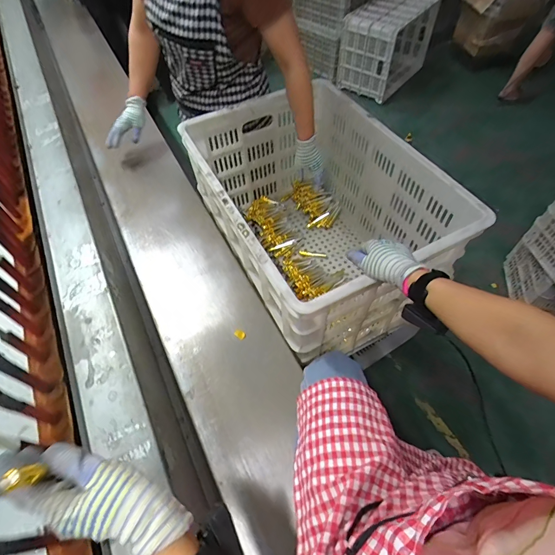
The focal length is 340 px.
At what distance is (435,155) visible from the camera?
6.822 feet

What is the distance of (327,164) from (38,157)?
819 millimetres

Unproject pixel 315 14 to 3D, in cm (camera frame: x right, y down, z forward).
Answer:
(22.9, -157.2, 203.7)

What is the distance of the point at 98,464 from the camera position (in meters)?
0.318

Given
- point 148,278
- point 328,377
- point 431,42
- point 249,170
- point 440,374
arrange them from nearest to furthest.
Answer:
point 328,377 → point 148,278 → point 249,170 → point 440,374 → point 431,42

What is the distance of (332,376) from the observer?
25.57 inches

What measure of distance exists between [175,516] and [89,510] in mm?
74

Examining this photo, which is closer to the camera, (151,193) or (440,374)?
(151,193)

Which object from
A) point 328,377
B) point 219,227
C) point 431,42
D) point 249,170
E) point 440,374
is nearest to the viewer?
point 328,377

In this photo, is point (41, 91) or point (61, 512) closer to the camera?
point (61, 512)

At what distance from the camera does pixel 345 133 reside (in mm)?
964

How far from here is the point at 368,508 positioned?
48.2cm

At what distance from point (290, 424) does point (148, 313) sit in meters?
0.421

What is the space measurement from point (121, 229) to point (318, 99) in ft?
2.210

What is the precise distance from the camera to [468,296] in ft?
1.502

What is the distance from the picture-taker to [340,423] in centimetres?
57.6

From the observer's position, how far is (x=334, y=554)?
1.461 ft

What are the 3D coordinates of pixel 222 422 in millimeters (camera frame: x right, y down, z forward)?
(-109, 290, 682)

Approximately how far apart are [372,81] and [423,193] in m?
1.600

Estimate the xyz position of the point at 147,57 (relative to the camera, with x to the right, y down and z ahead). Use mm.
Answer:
(-382, -648, 1004)

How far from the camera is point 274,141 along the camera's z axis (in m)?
1.063

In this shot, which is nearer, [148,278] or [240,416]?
[240,416]

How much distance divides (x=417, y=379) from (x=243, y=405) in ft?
3.002
